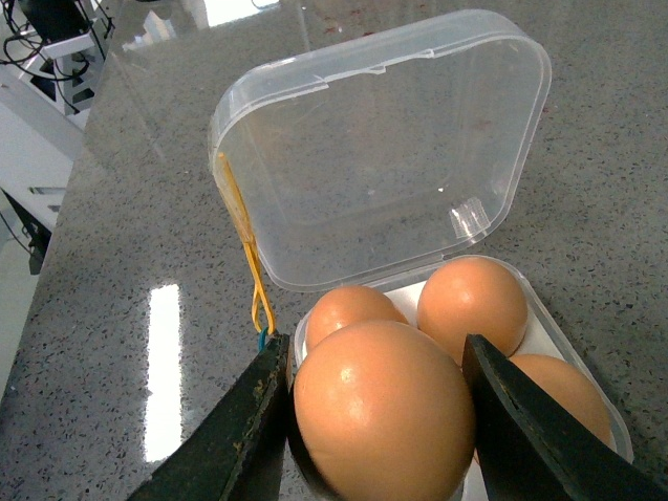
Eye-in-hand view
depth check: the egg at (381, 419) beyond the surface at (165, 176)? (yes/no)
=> No
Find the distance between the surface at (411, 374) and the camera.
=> Maybe 8.0 cm.
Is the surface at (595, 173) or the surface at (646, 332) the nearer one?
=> The surface at (646, 332) is closer.
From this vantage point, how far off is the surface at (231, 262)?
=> The surface at (231, 262) sits about 25.7 cm away.
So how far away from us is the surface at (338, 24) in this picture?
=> It's about 48.0 cm away.
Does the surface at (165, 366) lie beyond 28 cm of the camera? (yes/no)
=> No
